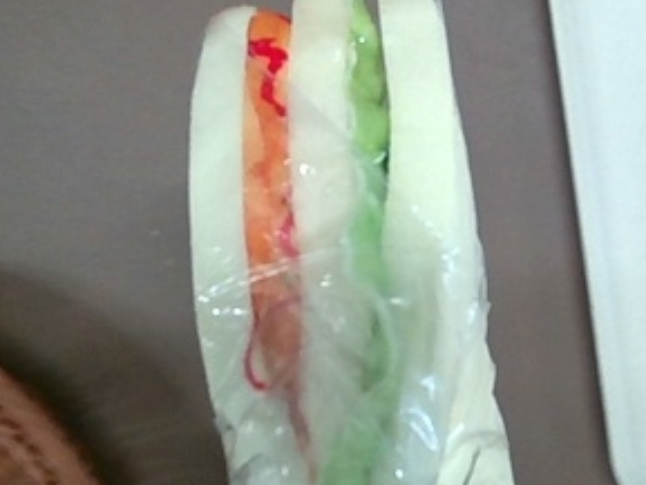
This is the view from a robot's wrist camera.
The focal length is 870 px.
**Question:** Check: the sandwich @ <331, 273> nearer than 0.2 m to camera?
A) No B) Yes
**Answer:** B)

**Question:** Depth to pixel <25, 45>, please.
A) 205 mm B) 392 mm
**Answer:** B)

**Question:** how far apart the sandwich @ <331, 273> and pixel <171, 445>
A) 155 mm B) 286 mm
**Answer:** B)

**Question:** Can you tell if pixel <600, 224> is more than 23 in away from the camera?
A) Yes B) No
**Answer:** B)

